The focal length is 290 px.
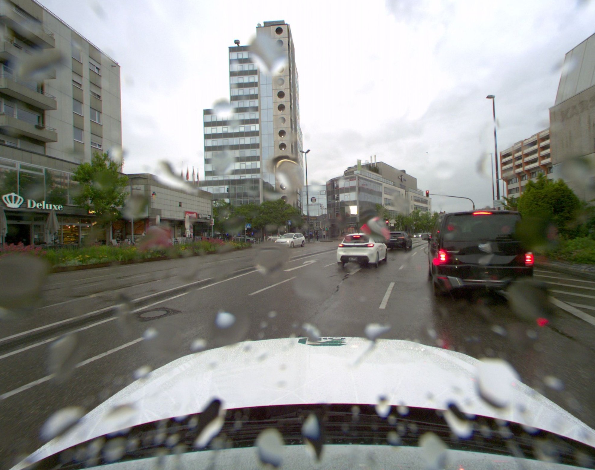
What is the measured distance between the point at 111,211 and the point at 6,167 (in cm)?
671

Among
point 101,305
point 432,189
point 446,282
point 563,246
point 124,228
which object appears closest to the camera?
point 446,282

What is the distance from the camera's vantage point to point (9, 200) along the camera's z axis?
2121 centimetres

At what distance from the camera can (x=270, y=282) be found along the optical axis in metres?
9.00

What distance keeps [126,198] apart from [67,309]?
28674mm

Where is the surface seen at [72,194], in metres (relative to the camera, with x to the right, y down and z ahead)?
(-17.13, -3.06, 23.50)

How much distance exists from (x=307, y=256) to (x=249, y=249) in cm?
1023

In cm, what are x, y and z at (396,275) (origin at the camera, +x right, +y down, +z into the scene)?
(333, 135, 950)

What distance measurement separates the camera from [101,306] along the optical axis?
6675 millimetres

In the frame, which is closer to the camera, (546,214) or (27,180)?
(546,214)

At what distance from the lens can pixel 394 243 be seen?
20.9 m

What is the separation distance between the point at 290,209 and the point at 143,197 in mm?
41125

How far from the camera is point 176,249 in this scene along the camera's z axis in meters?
20.0

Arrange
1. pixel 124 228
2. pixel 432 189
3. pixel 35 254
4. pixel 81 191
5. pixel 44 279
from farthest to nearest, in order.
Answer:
pixel 432 189 > pixel 124 228 > pixel 81 191 > pixel 35 254 > pixel 44 279

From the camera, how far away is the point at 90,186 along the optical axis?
23784 millimetres

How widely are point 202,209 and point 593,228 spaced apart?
41.7 meters

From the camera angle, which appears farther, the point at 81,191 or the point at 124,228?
the point at 124,228

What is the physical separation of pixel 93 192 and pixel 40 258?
520 inches

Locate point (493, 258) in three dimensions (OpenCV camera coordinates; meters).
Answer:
(3.96, 0.46, 5.58)

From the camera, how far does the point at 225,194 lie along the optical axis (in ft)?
261

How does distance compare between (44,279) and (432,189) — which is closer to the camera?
(44,279)

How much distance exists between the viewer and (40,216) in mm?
24312

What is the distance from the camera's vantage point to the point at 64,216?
1041 inches
